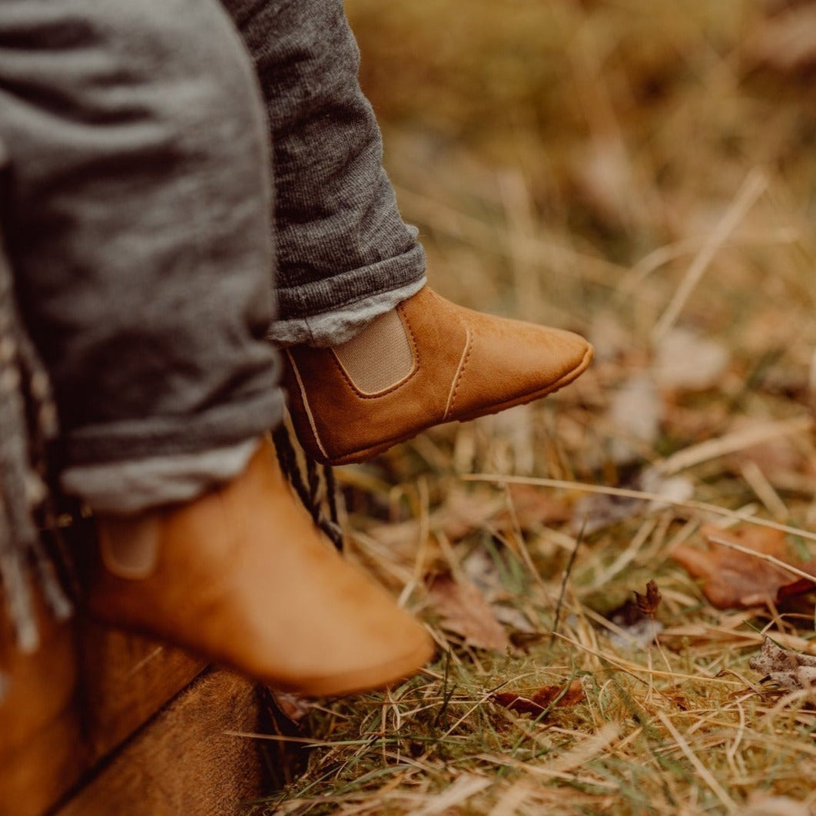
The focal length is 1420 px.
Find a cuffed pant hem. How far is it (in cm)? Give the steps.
Pixel: (346, 301)
Endpoints: (267, 336), (424, 265)
Apparent size = sqrt((424 - 267)^2 + (336 - 265)^2) = 172 px
Real size ≈ 6.8 cm
Depth = focal length * real size / apparent size = 1420 * 6.8 / 172 = 56.1 cm
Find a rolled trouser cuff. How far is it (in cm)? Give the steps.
Pixel: (174, 431)
Endpoints: (64, 454), (282, 409)
Apparent size = sqrt((282 - 64)^2 + (454 - 409)^2) = 223 px
Real size ≈ 7.4 cm
Depth = focal length * real size / apparent size = 1420 * 7.4 / 223 = 47.1 cm
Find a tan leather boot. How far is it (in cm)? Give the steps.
Pixel: (255, 588)
Endpoints: (99, 529), (429, 657)
Apparent size = sqrt((429 - 99)^2 + (657 - 529)^2) = 354 px
Real size ≈ 12.3 cm
Depth = focal length * real size / apparent size = 1420 * 12.3 / 354 = 49.3 cm
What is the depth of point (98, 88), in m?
0.453
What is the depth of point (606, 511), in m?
0.797
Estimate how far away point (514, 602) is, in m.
0.707
